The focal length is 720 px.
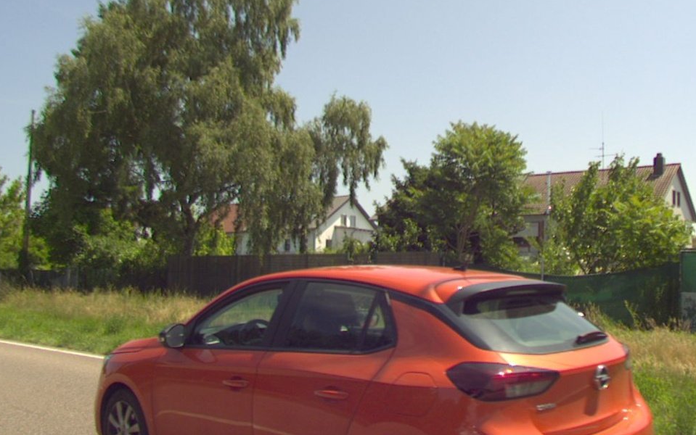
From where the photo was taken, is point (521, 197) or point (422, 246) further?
point (422, 246)

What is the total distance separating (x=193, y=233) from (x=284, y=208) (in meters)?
4.46

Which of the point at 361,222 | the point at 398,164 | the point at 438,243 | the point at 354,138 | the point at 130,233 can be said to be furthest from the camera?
the point at 361,222

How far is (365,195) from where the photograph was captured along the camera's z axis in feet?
106

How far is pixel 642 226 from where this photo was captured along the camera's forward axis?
17.4 m

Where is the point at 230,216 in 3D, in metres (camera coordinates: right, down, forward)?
(-4.61, -0.02, 29.02)

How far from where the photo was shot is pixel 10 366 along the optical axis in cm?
1135

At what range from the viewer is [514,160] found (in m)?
21.6

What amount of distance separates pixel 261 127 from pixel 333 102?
6196 mm

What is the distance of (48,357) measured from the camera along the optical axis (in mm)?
12377

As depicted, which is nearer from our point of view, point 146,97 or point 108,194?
point 146,97

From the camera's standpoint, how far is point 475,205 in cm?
2330

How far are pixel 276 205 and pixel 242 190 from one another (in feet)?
4.96

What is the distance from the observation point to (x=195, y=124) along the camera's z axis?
2917 centimetres

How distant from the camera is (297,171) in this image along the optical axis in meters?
27.8

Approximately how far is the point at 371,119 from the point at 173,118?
9.12 meters

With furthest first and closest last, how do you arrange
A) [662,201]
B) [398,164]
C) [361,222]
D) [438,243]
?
[361,222] → [398,164] → [438,243] → [662,201]

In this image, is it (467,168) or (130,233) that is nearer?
(467,168)

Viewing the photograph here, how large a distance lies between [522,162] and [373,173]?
40.2 feet

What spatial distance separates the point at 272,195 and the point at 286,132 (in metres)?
2.88

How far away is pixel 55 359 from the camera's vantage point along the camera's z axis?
39.6 ft

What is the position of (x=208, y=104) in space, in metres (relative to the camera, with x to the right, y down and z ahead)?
(-4.98, -3.96, 26.68)

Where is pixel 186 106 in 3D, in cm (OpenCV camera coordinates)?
(-578, -391, 2676)
